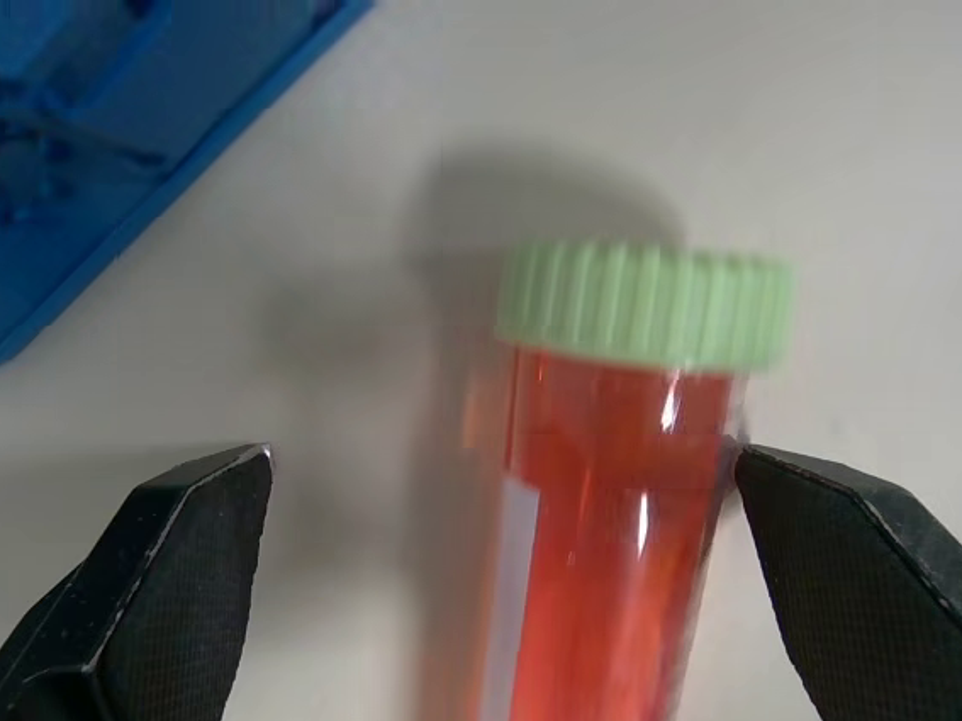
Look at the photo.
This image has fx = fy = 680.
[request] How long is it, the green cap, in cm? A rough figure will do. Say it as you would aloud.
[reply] four centimetres
